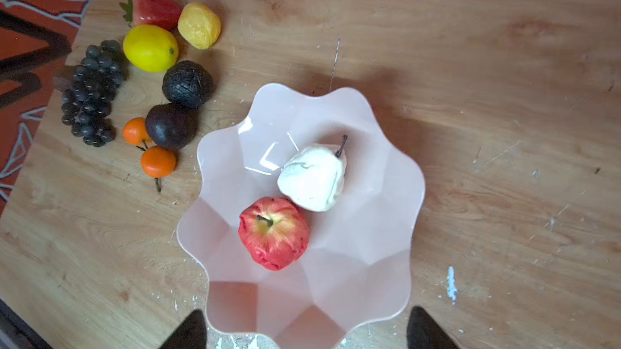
Suppose the pale pear and the small yellow fruit at (199, 25) swapped positions. From the camera's view, which side of the small yellow fruit at (199, 25) would the pale pear sit on, left or right?

left

With a gradient filter shading the upper part of the frame, which of the pale pear or the red apple receives heavier shading?

the pale pear

From the camera's view, which of the two is not the leftmost: the pale pear or the small yellow fruit at (199, 25)?

the pale pear

With y growing downward, would a filter keeping objects whose y is smaller than the y of the small yellow fruit at (199, 25) keep the pale pear?

no

